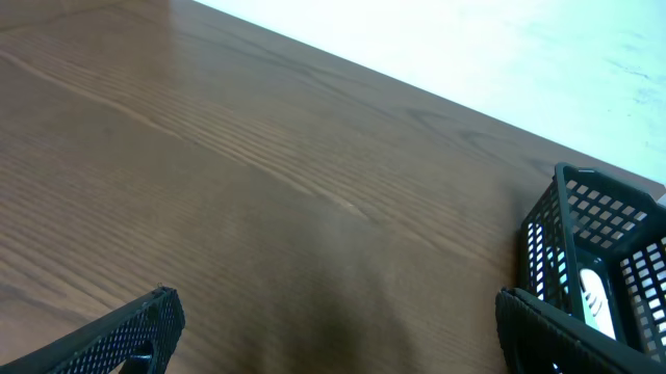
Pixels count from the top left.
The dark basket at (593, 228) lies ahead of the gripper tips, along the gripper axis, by 0.239 m.
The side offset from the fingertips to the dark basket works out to 0.282 m to the right.
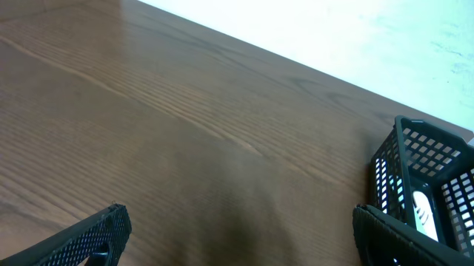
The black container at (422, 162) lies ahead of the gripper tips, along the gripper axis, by 0.239 m.
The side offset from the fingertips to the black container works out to 0.282 m to the right.
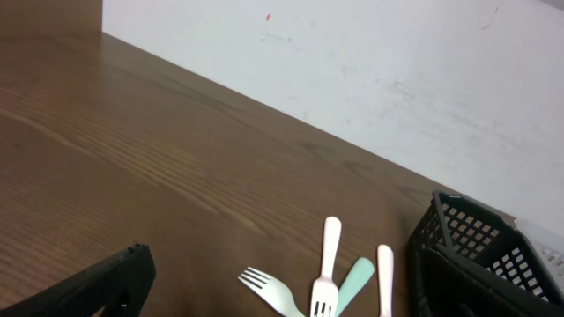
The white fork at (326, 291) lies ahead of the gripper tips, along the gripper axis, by 0.138 m.
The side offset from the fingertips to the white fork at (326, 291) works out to 0.045 m to the right.
